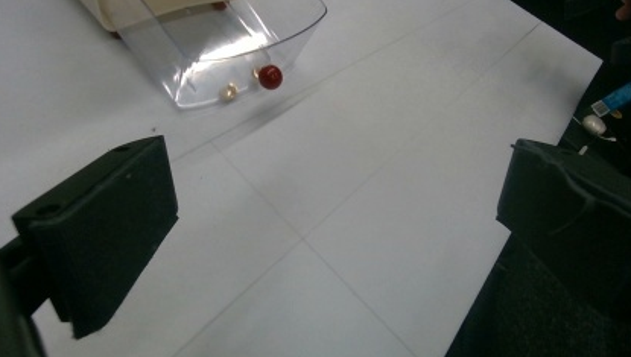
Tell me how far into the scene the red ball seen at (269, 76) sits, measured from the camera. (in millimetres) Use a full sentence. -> The red ball seen at (269, 76) is at a depth of 229 mm.
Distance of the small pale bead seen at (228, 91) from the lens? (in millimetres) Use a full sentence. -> The small pale bead seen at (228, 91) sits 247 mm from the camera.
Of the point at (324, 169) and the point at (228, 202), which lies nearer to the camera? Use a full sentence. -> Of the point at (324, 169) and the point at (228, 202), the one in front from the camera's view is the point at (228, 202).
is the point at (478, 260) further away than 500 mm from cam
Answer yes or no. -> no
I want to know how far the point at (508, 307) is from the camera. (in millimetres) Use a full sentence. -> The point at (508, 307) has a depth from the camera of 224 mm.
